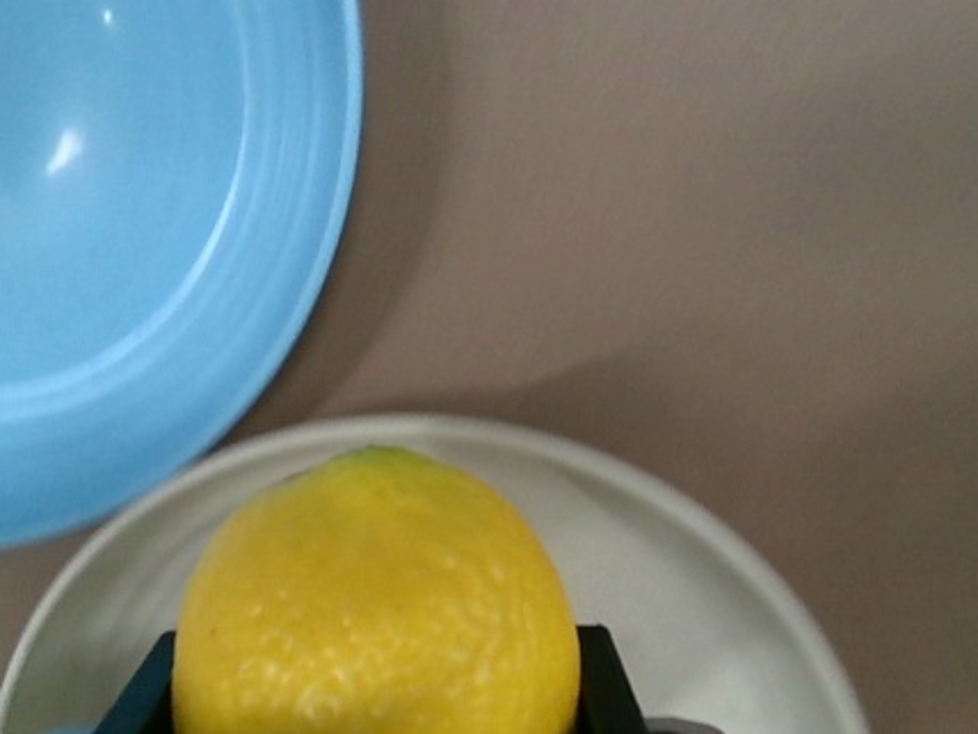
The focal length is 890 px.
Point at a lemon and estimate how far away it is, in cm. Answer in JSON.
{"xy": [380, 664], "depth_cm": 11.0}
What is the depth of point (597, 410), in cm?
17.5
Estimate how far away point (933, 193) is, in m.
0.159
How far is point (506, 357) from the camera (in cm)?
17.5
